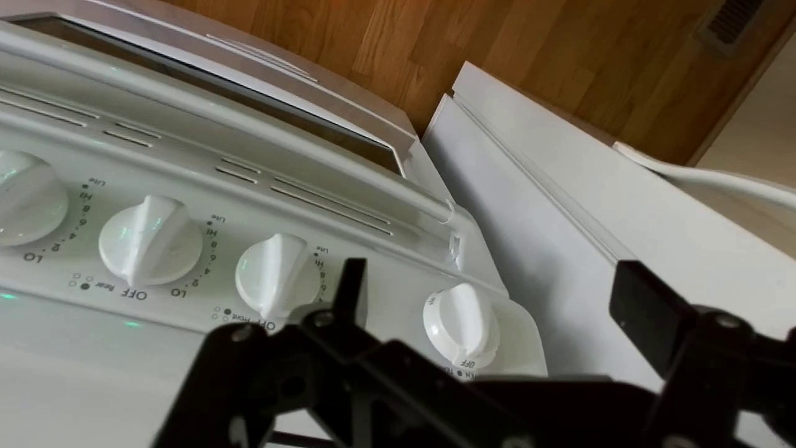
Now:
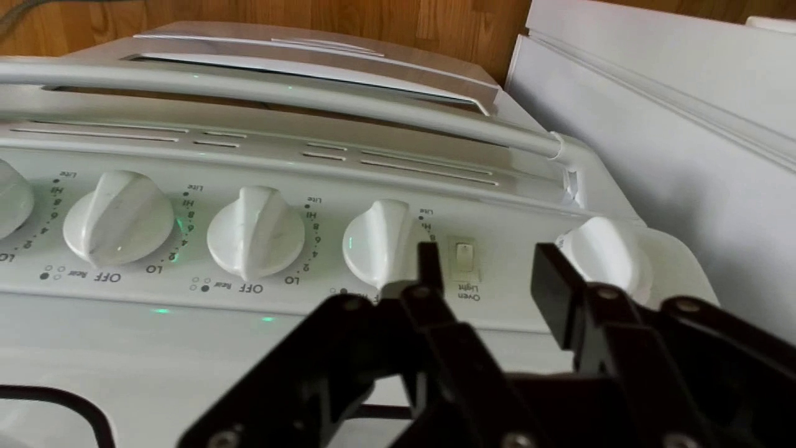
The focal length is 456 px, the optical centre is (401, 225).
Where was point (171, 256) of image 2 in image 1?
[55, 247]
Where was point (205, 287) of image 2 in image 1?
[85, 285]
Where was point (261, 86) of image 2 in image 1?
[189, 97]
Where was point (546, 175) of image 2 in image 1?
[436, 233]
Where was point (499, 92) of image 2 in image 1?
[415, 142]
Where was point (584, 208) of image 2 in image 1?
[460, 271]
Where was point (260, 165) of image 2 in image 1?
[170, 171]
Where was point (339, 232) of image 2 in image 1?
[236, 254]
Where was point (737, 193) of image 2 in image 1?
[582, 281]
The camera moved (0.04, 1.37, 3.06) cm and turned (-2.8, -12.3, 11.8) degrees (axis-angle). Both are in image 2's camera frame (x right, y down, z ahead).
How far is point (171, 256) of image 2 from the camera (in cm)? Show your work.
Same point in image 1: (55, 247)
Lens distortion: small
Corrected for the turn = (55, 247) rotated by (2.8, 12.3, -11.8) degrees = (198, 276)
Parallax in x = 198 − 171 = 27 px
Pixels from centre = 198 − 401 = -203 px
Depth = (focal length × move right − pixels from centre × move ahead) ÷ parallax = (456 × 0.04 − (-203) × 3.06) ÷ 27 = (18.24 − (-621.18)) ÷ 27 = 639.42 ÷ 27 = 23.7 cm
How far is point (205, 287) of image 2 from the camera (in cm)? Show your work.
Same point in image 1: (85, 285)
Lens distortion: small
Corrected for the turn = (85, 285) rotated by (2.8, 12.3, -11.8) degrees = (228, 304)
Parallax in x = 228 − 205 = 23 px
Pixels from centre = 228 − 401 = -173 px
Depth = (focal length × move right − pixels from centre × move ahead) ÷ parallax = (456 × 0.04 − (-173) × 3.06) ÷ 23 = (18.24 − (-529.38)) ÷ 23 = 547.62 ÷ 23 = 23.8 cm
